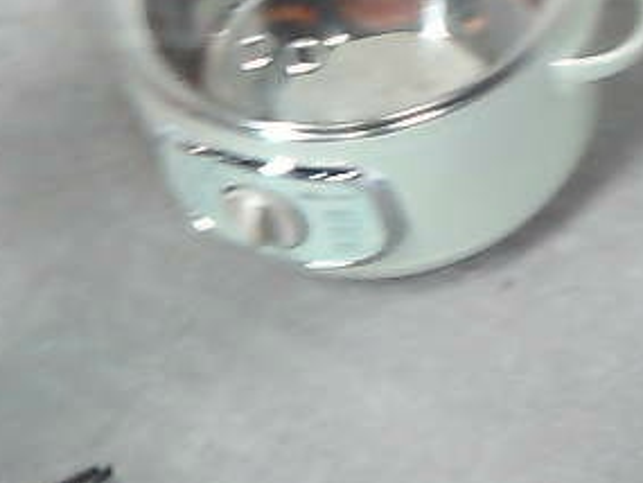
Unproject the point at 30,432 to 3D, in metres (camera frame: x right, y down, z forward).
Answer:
(-0.148, 0.099, 0.547)

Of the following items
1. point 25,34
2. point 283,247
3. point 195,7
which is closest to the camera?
point 283,247

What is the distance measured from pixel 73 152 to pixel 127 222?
6.7 cm

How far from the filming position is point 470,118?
442mm

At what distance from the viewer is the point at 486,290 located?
0.533m

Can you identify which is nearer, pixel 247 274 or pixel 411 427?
pixel 411 427

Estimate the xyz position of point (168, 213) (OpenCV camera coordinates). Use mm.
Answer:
(-87, -16, 604)

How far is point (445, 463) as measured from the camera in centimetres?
48.7

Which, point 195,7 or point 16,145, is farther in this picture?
point 16,145

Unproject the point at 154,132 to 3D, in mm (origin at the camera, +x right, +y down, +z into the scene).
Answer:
(-77, -51, 501)

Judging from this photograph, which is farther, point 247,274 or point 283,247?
point 247,274

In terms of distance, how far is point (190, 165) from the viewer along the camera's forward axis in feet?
1.595

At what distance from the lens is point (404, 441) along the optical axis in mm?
498

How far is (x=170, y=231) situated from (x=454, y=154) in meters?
0.206

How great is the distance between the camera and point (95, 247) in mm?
602

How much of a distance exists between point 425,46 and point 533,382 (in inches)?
8.51

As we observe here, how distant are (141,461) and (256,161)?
0.171m

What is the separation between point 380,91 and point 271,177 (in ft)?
0.504

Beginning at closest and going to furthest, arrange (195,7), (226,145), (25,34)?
(226,145)
(195,7)
(25,34)

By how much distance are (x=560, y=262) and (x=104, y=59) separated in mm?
325

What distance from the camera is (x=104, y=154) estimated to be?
2.091ft

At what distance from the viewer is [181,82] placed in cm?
48.6

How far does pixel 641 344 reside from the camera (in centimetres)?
49.6
